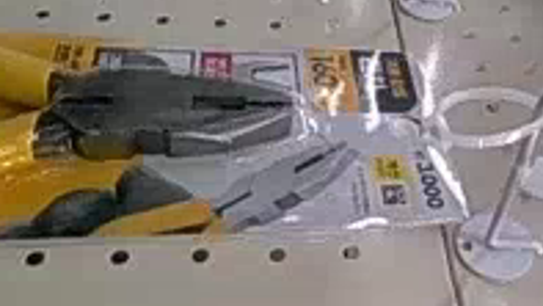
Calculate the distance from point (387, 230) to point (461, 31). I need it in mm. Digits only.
152

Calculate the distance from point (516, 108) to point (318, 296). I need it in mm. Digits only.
151

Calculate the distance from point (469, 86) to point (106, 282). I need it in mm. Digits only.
197

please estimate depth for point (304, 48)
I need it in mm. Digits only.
319

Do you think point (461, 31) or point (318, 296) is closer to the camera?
point (318, 296)

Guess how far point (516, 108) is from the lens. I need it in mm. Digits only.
294

